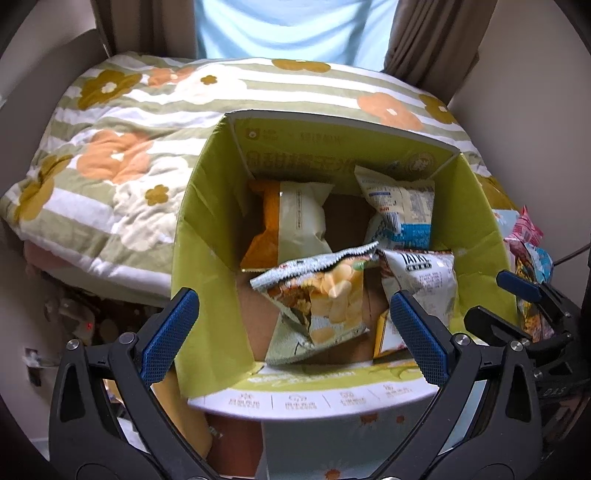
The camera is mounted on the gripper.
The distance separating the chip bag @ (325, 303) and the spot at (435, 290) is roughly 12.0 cm.
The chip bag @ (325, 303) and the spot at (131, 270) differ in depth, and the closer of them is the chip bag @ (325, 303).
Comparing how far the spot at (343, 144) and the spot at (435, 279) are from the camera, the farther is the spot at (343, 144).
